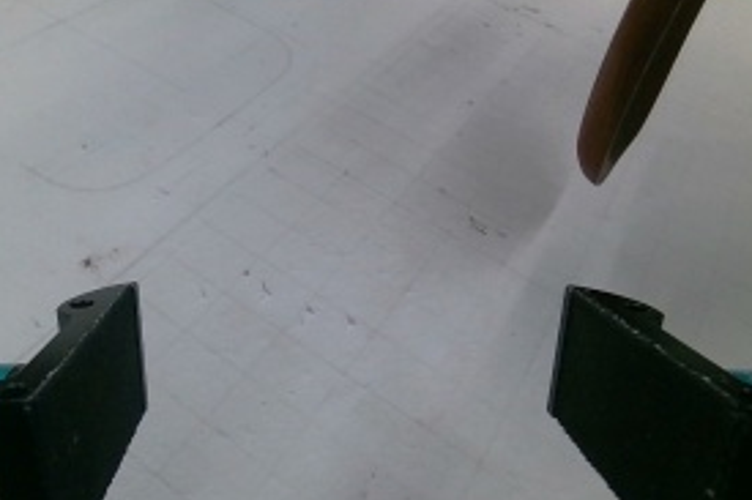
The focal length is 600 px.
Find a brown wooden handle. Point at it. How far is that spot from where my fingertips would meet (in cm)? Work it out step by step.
Where the fingertips would meet: pixel (340, 330), depth ~ 11.4 cm
Brown wooden handle: pixel (663, 20), depth ~ 17.0 cm
Ahead = object depth - fingertip depth = 17.0 - 11.4 = 5.6 cm
Right of the fingertips ~ 9.8 cm
Down from the fingertips ~ -8.6 cm
Straight-line distance = sqrt(ahead**2 + right**2 + down**2) = sqrt(5.6**2 + 9.8**2 + (-8.6)**2) = 14.2 cm
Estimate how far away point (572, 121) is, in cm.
28.8
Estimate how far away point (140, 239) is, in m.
0.206
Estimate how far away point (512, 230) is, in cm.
23.5
